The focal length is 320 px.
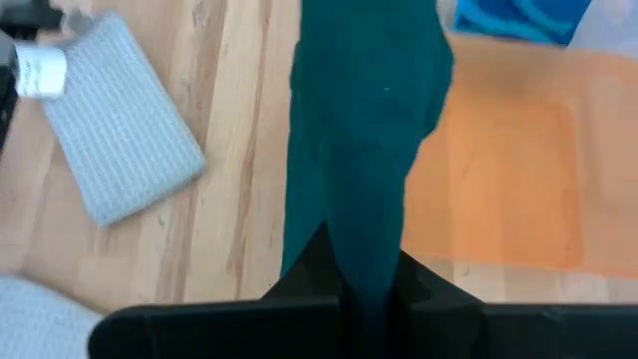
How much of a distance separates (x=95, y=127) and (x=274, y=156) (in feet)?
0.518

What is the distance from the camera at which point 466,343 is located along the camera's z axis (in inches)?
1.60

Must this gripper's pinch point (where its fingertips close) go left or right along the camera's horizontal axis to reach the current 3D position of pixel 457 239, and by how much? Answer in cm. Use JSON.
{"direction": "right", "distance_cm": 10.9}

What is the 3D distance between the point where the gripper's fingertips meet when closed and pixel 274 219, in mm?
187

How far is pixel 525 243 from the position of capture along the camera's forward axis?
0.953 ft

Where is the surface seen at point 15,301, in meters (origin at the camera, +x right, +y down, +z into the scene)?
(-0.235, 0.092, 0.246)

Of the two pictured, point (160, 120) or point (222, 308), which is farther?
point (160, 120)

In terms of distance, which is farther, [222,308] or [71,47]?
[71,47]

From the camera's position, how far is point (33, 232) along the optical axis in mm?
275

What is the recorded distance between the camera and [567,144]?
12.40 inches

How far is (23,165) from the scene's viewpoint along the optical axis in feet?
0.950

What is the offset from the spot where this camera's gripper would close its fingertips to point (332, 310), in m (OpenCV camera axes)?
(-0.010, -0.004, -0.073)

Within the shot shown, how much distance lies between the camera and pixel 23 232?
0.274 m

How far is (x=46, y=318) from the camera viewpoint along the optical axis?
9.59 inches

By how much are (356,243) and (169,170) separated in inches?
9.76

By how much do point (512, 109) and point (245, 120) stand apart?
0.264 metres

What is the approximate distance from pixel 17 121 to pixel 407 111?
38.2cm

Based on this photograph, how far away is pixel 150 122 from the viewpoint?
0.927 feet

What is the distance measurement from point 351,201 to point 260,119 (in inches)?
10.05

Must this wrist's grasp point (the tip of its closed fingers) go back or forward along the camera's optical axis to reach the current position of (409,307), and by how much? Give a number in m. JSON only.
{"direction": "back", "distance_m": 0.051}

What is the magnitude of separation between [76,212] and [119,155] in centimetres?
6.5

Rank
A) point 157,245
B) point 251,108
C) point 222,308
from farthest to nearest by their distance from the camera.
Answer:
point 251,108
point 157,245
point 222,308

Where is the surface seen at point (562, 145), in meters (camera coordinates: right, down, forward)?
(0.234, -0.035, 0.314)

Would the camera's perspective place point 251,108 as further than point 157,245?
Yes

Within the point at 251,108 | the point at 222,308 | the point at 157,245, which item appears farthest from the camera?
the point at 251,108

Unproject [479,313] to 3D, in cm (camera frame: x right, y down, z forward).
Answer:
(1.8, 1.5, 3.7)

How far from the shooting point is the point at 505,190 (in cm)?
30.1
